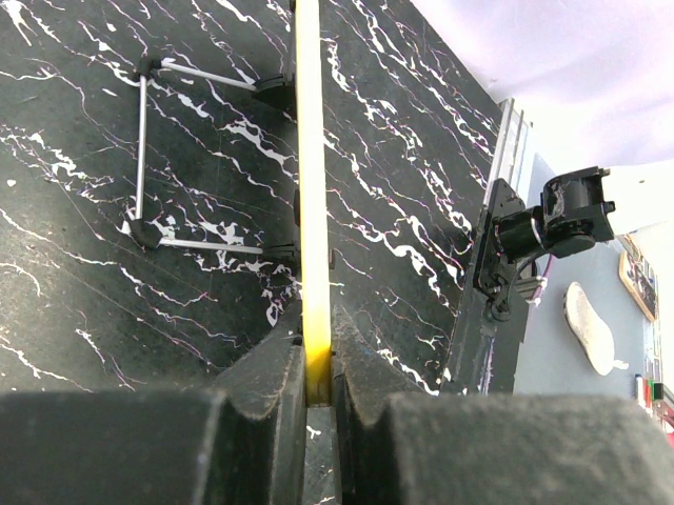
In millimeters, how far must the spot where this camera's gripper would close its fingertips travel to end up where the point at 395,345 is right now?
322

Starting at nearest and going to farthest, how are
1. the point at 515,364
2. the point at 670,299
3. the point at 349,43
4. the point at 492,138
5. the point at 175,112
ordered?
the point at 175,112, the point at 349,43, the point at 515,364, the point at 492,138, the point at 670,299

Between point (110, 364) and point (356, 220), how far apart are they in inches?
10.50

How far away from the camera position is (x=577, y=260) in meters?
0.786

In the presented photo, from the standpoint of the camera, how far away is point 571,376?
0.667m

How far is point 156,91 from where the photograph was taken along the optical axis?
359mm

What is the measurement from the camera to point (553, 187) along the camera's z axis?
55.1 centimetres

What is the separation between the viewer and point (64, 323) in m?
0.277

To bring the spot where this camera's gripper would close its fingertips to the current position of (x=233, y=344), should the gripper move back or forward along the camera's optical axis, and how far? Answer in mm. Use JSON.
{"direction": "forward", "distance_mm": 197}

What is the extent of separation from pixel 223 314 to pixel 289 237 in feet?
0.314

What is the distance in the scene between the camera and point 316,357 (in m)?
0.104

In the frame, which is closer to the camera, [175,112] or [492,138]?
[175,112]

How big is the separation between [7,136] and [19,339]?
130mm

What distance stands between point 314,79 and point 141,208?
24.8 centimetres

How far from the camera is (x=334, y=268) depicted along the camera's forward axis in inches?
16.93

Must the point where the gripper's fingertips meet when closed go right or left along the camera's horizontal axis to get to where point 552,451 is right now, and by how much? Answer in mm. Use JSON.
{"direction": "right", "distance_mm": 21}

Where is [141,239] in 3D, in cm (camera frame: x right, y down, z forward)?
(-14.0, -0.9, 32.2)

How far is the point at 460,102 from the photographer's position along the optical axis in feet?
2.203

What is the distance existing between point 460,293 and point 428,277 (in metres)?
0.059

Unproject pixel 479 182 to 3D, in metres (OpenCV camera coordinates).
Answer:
(0.199, -0.098, 0.643)

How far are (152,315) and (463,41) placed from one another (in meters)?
0.632

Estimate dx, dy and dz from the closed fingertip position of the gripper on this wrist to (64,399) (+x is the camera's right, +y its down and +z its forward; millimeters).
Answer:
(-13, -9, -117)

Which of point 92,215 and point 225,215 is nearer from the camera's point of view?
point 92,215

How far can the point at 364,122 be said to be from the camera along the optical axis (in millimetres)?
519

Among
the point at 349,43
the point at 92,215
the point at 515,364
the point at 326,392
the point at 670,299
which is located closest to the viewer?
the point at 326,392

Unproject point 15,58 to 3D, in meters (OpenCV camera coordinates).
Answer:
(-0.218, -0.131, 0.299)

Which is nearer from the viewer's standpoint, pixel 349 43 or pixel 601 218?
pixel 601 218
